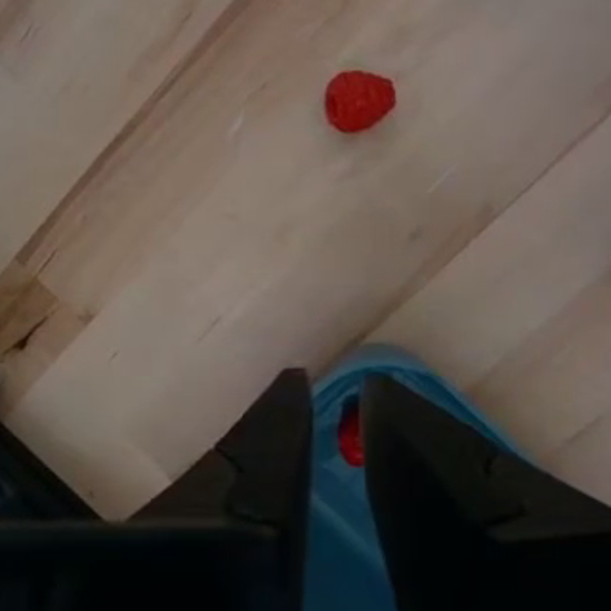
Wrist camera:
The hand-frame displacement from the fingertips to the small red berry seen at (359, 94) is 2.1 cm to the right, 4.8 cm up and 14.9 cm forward.
